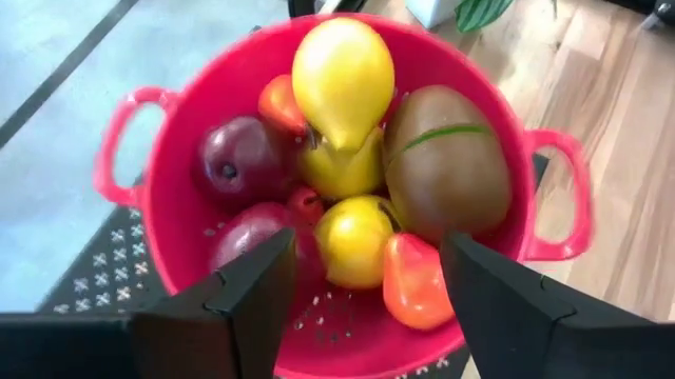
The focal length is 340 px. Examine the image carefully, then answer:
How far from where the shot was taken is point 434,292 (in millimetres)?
126

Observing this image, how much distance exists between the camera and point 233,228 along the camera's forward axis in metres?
0.127

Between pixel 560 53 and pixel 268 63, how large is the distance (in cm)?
38.0

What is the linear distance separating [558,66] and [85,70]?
1.682 metres

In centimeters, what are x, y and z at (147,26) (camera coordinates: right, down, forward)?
(-82.8, -71.5, 145.1)

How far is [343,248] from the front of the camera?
13.6 centimetres

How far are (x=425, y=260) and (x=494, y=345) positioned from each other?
5.5 cm

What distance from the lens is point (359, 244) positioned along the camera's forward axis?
136 mm

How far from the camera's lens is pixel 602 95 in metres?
0.370

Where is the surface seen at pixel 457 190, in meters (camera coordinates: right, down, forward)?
(0.043, -0.001, 0.125)

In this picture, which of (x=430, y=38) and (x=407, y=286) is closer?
(x=407, y=286)

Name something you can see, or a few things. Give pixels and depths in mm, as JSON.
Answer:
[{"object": "kiwi", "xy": [448, 163], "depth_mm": 126}, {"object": "red colander", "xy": [168, 180], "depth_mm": 137}]

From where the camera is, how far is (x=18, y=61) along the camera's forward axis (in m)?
1.415

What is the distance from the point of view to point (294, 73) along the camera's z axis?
140 mm

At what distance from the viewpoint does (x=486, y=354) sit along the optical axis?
0.079m

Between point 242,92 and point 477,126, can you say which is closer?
point 477,126

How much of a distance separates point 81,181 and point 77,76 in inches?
18.72

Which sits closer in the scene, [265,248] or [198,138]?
[265,248]
